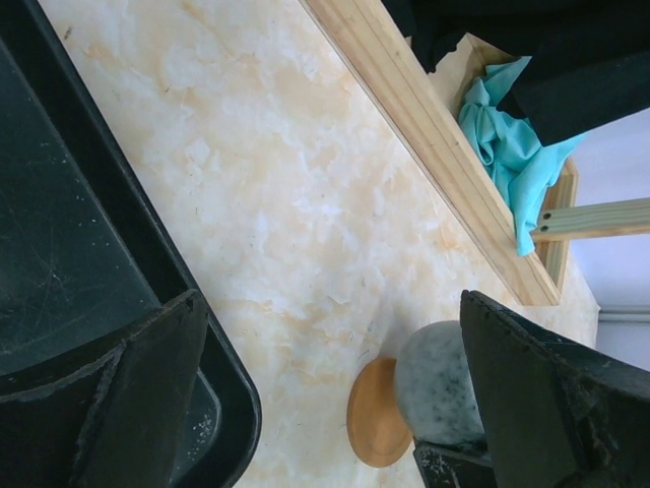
Prompt: Depth estimate for point [518, 151], please.
A. 23.6cm
B. 16.8cm
C. 33.1cm
D. 46.5cm
Response: D

Prompt: please estimate depth for point [514, 230]
A. 47.9cm
B. 92.5cm
Response: A

Prompt: Tell me how far into the scene point [386, 177] sits, measured from the camera.
A. 28.3cm
B. 41.2cm
C. 87.2cm
D. 59.9cm
Response: B

Prompt: Of point [92, 355] and point [69, 46], which sits deeper in the scene?
A. point [69, 46]
B. point [92, 355]
Response: A

Prompt: Check whether the distance from the camera to point [179, 171] is below 20cm.
A. No
B. Yes
Response: A

